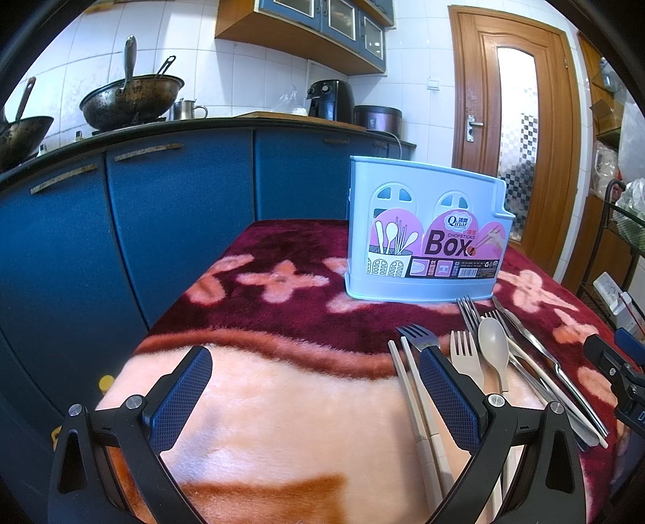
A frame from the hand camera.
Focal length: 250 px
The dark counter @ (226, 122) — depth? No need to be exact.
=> The distance between the lens and the dark counter @ (226, 122) is 0.47 m.
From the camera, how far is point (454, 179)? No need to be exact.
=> Seen from the camera, point (454, 179) lies at a depth of 0.19 m.
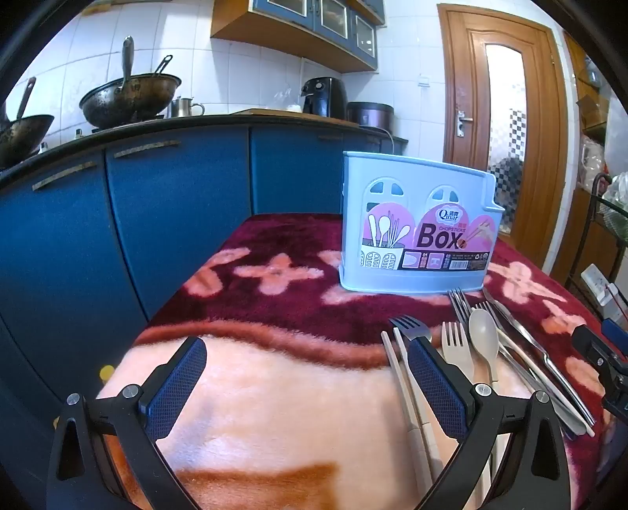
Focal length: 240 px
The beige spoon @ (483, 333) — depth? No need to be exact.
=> The distance between the lens and the beige spoon @ (483, 333) is 0.16 m.
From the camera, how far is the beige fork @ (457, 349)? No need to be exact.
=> Seen from the camera, the beige fork @ (457, 349) lies at a depth of 0.16 m.
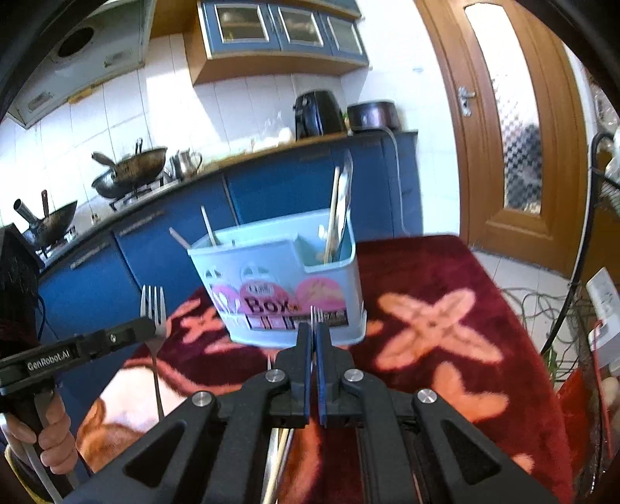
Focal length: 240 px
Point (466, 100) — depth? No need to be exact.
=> The distance between the lens and point (466, 100) is 0.87 m.
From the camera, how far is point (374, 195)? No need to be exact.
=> Seen from the camera, point (374, 195) lies at a depth of 1.15 m.
